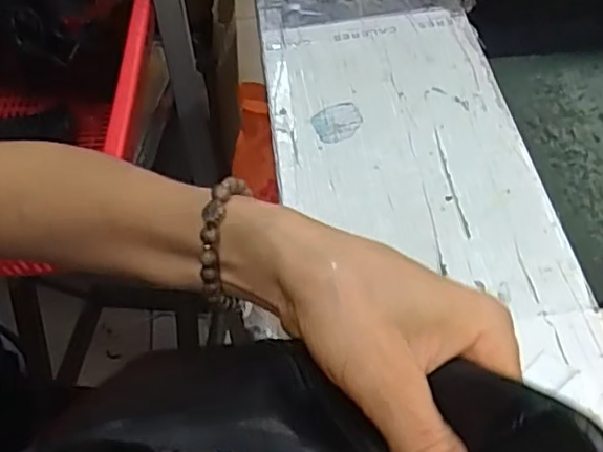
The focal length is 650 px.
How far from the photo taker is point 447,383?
0.771 ft

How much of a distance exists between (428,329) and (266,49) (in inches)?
20.78

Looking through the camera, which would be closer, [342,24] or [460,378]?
[460,378]

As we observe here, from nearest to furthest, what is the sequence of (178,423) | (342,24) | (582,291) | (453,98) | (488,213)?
1. (178,423)
2. (582,291)
3. (488,213)
4. (453,98)
5. (342,24)

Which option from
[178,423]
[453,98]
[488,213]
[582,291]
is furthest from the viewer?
[453,98]

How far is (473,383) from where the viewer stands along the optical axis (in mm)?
229

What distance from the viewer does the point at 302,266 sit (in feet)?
0.817

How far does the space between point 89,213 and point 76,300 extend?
910 millimetres

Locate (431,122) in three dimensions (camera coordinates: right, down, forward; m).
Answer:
(0.128, -0.101, 0.620)

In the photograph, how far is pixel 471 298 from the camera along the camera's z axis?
248 millimetres

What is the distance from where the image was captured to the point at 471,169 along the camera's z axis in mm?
577

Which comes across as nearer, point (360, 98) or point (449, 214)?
point (449, 214)

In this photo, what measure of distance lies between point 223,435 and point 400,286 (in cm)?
8.3

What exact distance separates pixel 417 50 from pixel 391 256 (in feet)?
1.591

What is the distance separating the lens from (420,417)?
0.733ft

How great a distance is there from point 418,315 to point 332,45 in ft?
1.696

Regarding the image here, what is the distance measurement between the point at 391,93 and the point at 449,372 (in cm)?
45.5

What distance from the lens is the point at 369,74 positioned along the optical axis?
665mm

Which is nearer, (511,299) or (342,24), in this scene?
(511,299)

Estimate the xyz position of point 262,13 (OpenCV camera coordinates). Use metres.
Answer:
(-0.044, -0.247, 0.744)

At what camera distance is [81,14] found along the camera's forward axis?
76.6cm

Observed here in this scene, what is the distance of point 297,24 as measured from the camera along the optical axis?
73.2cm

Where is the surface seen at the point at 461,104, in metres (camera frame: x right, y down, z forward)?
(0.160, -0.121, 0.627)
